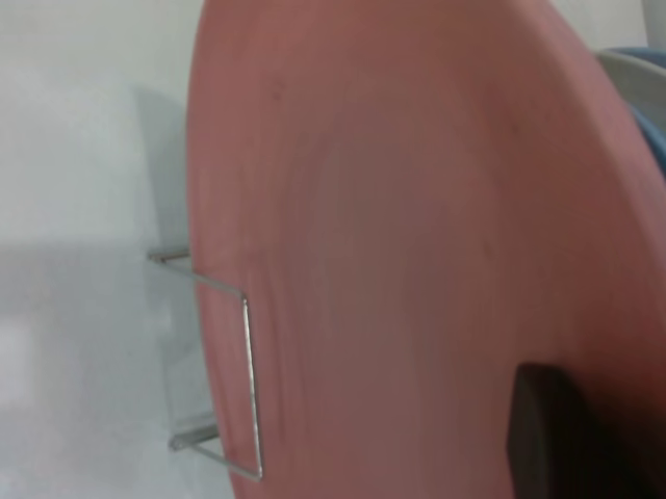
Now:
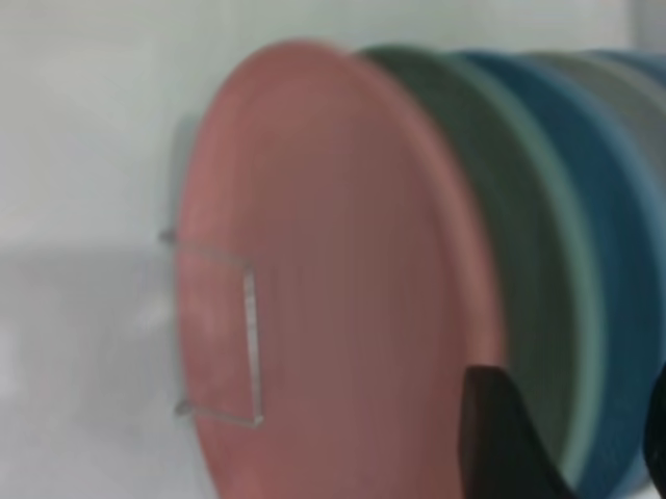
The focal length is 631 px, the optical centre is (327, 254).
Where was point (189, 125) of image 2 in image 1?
[182, 134]
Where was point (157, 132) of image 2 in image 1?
[146, 142]
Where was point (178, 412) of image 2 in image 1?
[172, 446]
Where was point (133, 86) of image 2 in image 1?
[119, 93]
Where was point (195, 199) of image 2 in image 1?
[187, 216]
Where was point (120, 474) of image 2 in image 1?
out of view
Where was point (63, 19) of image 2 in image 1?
[41, 19]
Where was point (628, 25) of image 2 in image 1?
[650, 23]
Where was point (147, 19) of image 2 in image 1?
[134, 18]
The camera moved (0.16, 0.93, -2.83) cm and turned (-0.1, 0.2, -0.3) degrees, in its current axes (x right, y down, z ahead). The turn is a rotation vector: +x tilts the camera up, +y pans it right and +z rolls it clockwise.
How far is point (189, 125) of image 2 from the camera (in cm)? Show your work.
Match in image 1: (182, 134)
Lens distortion: small
With the camera's turn undone = (182, 134) rotated by (0.1, -0.2, 0.3) degrees = (180, 132)
Parallax in x = 180 - 189 = -9 px, too small to triangulate
Depth by eye ~ 32.5 cm
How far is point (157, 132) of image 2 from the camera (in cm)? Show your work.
Match in image 1: (146, 142)
Lens distortion: small
With the camera's turn undone = (146, 142) rotated by (0.1, -0.2, 0.3) degrees = (144, 140)
Parallax in x = 144 - 157 = -13 px
Pixels from centre = 144 - 327 = -183 px
Depth = (focal length * move right - pixels from centre * move ahead) / parallax = (631 * 0.16 - (-183) * (-2.83)) / (-13) = (100.96 - 517.89) / (-13) = -416.93 / (-13) = 32.1 cm
